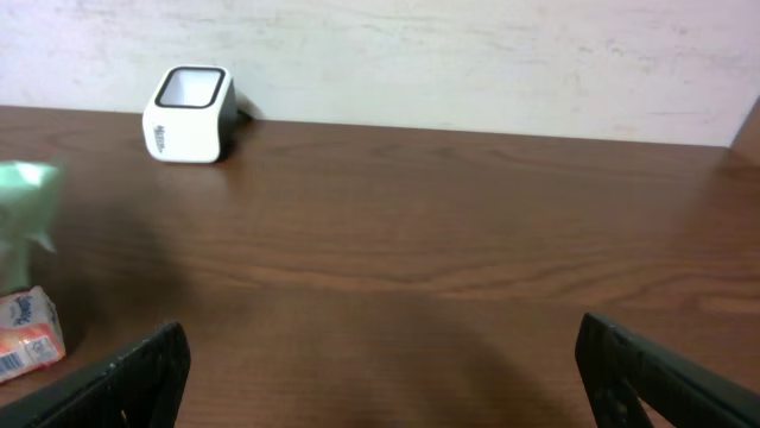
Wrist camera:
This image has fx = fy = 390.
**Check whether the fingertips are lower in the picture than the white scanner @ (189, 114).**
Yes.

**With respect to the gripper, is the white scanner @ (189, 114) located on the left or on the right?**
Looks like left.

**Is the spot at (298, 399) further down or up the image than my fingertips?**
The spot at (298, 399) is further down in the image.

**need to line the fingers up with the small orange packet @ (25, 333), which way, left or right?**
Hmm, left.

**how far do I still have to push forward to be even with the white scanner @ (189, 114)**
Roughly 0.369 m ahead of the tips.

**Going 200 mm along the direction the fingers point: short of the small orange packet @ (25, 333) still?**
no

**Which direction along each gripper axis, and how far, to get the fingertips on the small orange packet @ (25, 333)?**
You'd move 0.217 m left, 0.094 m down and 0.110 m forward.

